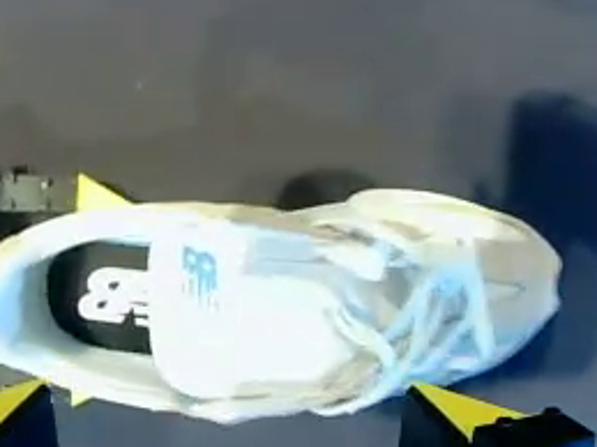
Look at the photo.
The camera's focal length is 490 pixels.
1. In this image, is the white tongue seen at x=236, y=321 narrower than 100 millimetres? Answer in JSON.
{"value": true}
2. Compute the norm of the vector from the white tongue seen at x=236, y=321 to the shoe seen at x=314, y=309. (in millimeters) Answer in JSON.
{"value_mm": 31}
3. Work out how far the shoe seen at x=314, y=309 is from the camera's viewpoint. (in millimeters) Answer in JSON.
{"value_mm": 181}
